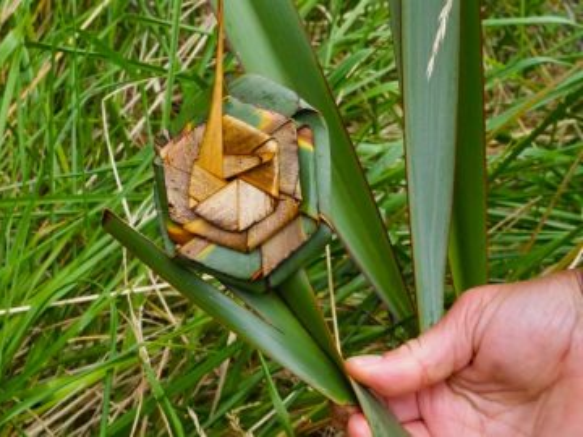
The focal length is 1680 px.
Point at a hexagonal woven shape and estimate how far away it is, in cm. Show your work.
Position in the image: (248, 188)
Edge pixels: (216, 274), (287, 89)
Span in the image = sqrt((287 - 216)**2 + (274 - 89)**2) = 198 px
Physical span ~ 9.2 cm
Distance from the camera = focal length * physical span / span in the image = 1680 * 9.2 / 198 = 78.1 cm
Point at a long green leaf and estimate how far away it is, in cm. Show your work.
Position in the image: (242, 319)
Edge pixels: (102, 219), (352, 394)
Span in the image = sqrt((352 - 102)**2 + (394 - 219)**2) = 305 px
Physical span ~ 14.5 cm
Distance from the camera = focal length * physical span / span in the image = 1680 * 14.5 / 305 = 79.9 cm
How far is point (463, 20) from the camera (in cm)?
88.7
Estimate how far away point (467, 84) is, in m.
0.901
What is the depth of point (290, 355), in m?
0.808
